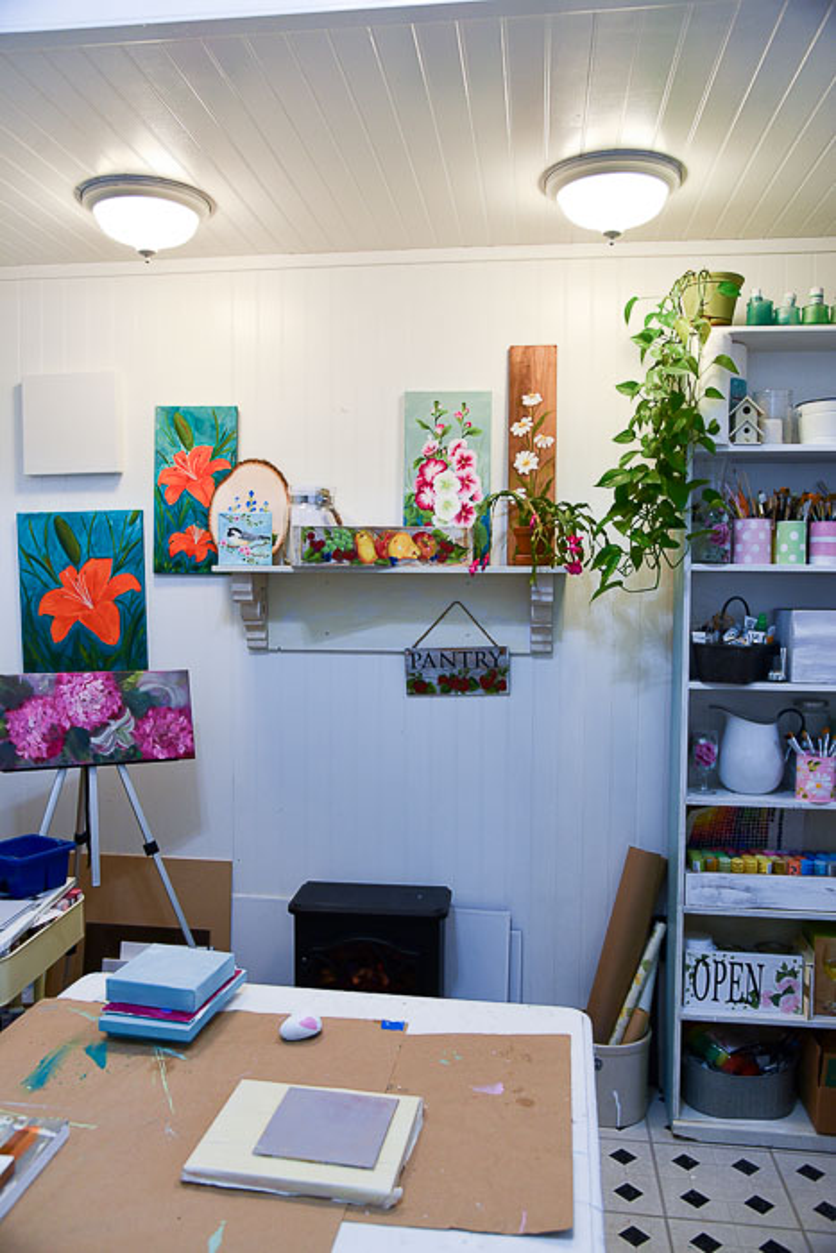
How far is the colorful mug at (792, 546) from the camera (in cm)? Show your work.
Endpoints: (790, 520), (790, 565)
True size ~ 13.0 cm
Apparent size = 565 - 520 = 45 px
Focal length ~ 940 px
Depth = focal length * true size / apparent size = 940 * 13.0 / 45 = 271.6 cm
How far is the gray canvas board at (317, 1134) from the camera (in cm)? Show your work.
Endpoints: (268, 1122), (387, 1136)
True size ~ 17.1 cm
Apparent size = sqrt((387 - 268)**2 + (1136 - 1122)**2) = 120 px
Depth = focal length * true size / apparent size = 940 * 17.1 / 120 = 134.0 cm
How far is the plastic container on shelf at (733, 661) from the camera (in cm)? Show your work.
Endpoints: (690, 663), (772, 664)
True size ~ 23.4 cm
Apparent size = sqrt((772 - 690)**2 + (664 - 663)**2) = 82 px
Depth = focal length * true size / apparent size = 940 * 23.4 / 82 = 268.2 cm
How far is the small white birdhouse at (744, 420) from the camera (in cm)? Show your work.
Endpoints: (745, 395), (747, 445)
True size ~ 14.4 cm
Apparent size = sqrt((747 - 745)**2 + (445 - 395)**2) = 50 px
Depth = focal length * true size / apparent size = 940 * 14.4 / 50 = 270.7 cm
